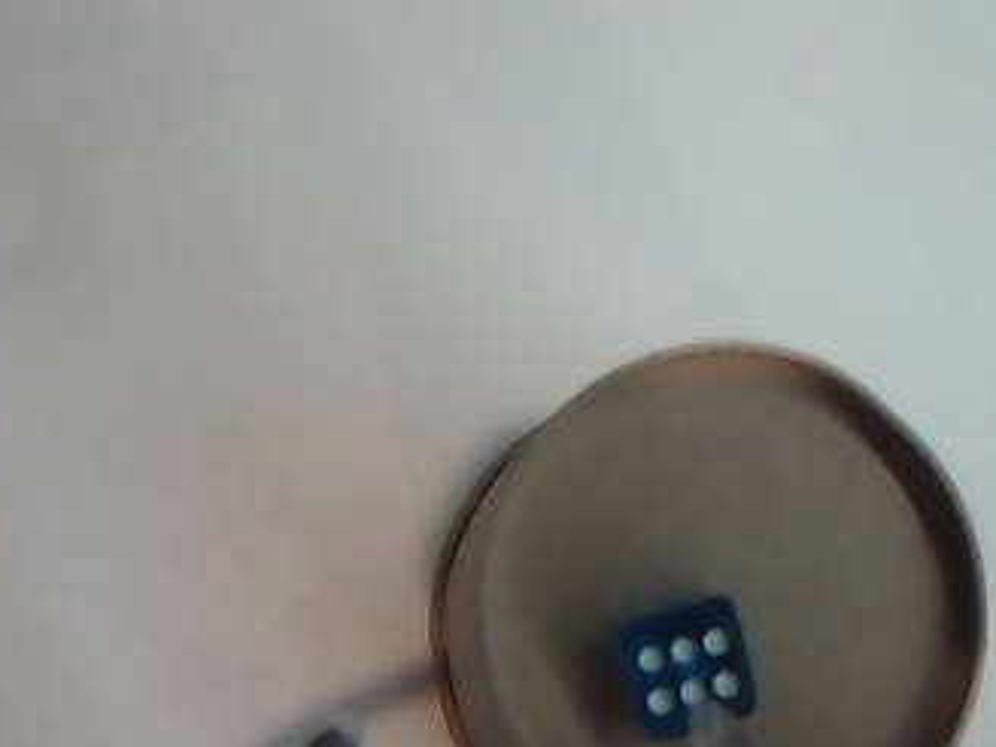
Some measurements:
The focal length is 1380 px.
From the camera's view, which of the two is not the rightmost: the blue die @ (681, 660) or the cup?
the blue die
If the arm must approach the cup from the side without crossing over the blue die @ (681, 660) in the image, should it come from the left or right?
right
